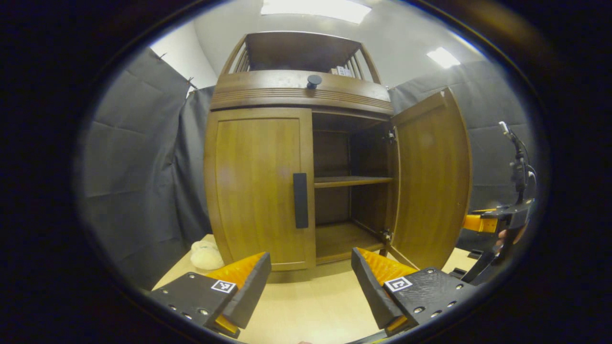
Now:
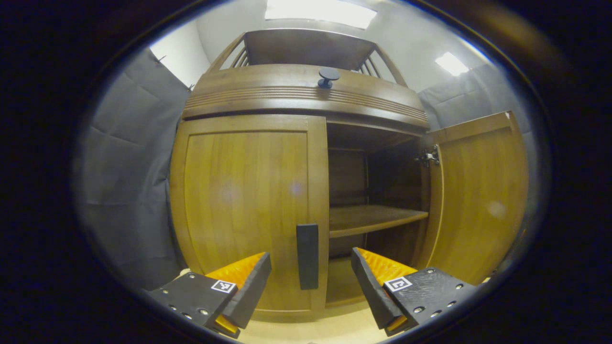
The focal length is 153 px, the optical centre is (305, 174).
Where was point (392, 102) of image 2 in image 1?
[364, 97]
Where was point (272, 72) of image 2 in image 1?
[273, 77]
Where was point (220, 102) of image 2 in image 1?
[238, 99]
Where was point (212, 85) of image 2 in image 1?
[230, 85]
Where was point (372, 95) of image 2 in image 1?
[348, 92]
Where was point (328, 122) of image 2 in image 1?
[313, 112]
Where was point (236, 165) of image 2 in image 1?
[253, 139]
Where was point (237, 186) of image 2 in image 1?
[254, 152]
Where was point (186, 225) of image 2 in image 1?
[215, 181]
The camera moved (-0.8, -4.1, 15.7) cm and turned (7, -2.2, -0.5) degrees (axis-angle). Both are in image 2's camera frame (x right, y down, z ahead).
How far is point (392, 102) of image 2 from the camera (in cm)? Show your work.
In image 1: (364, 97)
Lens distortion: too large to triangulate
Depth by eye ~ 29.9 cm
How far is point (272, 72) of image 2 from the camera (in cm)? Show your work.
In image 1: (273, 77)
Lens distortion: too large to triangulate
Depth by eye ~ 25.9 cm
